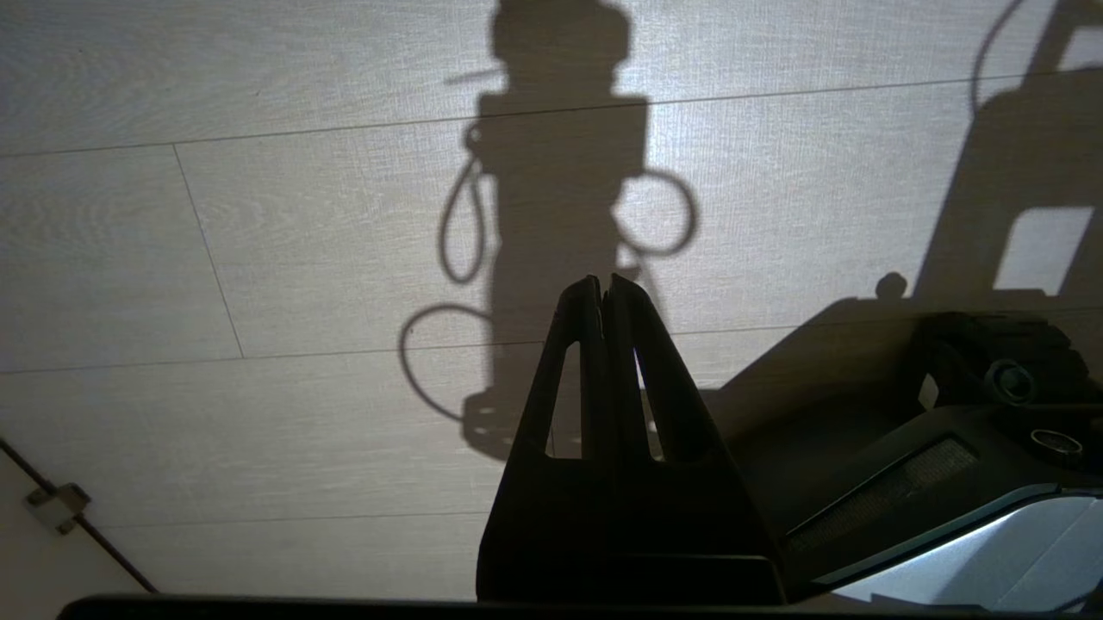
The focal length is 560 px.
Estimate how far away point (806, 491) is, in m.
0.366
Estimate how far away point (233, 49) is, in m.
0.421
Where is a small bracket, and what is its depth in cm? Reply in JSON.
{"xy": [55, 506], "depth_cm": 57.9}
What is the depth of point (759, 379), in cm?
52.0
